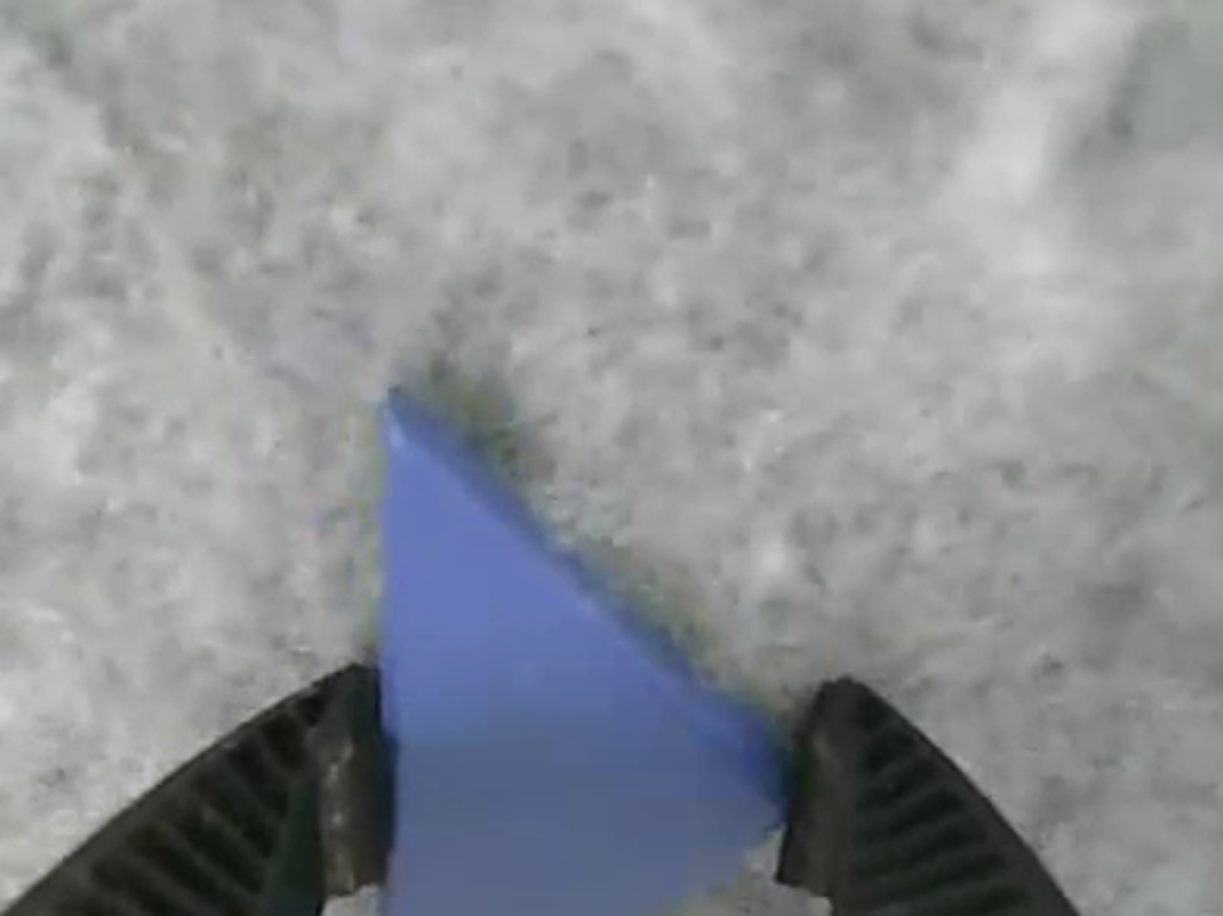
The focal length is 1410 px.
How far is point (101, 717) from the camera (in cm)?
12.0
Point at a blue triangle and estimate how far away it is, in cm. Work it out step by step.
Pixel: (583, 786)
Edge pixels: (395, 742), (774, 742)
Apparent size = 774 - 395 = 379 px
Actual size ~ 3.1 cm
Depth = focal length * actual size / apparent size = 1410 * 3.1 / 379 = 11.5 cm
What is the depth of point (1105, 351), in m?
0.104
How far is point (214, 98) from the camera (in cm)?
9.7
